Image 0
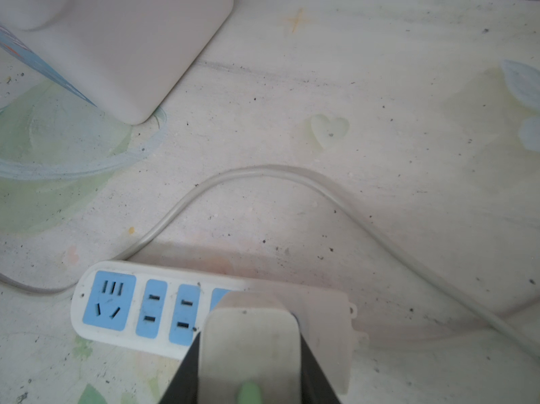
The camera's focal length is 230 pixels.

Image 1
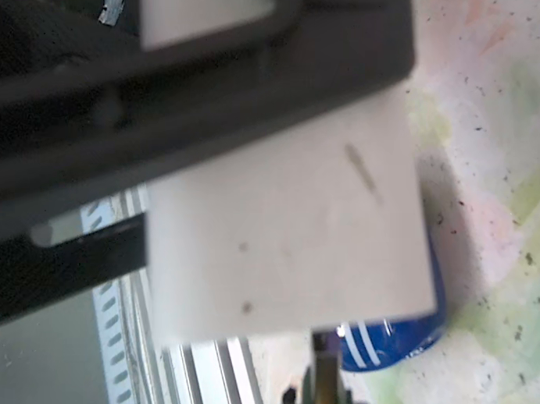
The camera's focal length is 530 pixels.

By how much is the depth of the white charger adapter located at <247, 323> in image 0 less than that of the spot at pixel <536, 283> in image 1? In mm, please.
96 mm
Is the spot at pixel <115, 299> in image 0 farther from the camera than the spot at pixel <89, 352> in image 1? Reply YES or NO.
NO
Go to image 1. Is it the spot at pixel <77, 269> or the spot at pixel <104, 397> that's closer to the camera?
The spot at pixel <77, 269>
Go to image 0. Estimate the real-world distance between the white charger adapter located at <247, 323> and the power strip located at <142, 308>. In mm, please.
~108 mm
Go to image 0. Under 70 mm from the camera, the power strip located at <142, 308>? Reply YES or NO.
NO
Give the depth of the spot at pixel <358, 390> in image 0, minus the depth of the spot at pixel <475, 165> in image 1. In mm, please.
-38 mm
